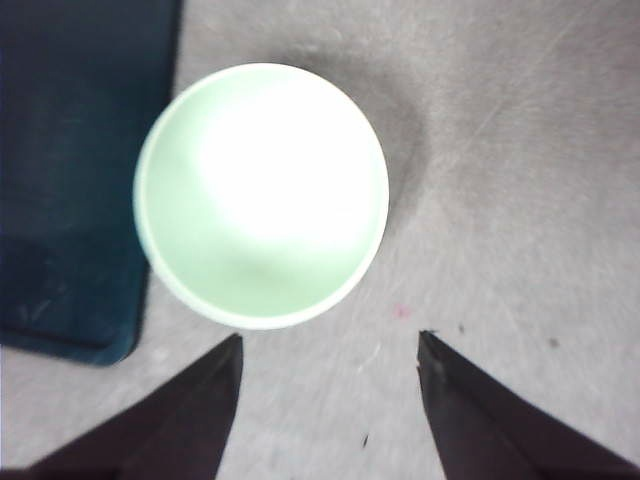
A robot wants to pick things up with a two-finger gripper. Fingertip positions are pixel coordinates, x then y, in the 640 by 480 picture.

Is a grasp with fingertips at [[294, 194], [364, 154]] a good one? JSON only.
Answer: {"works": false, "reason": "too_narrow"}

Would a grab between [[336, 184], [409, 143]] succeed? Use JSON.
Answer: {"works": true}

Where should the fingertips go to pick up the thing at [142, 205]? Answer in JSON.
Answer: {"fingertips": [[254, 333], [263, 272]]}

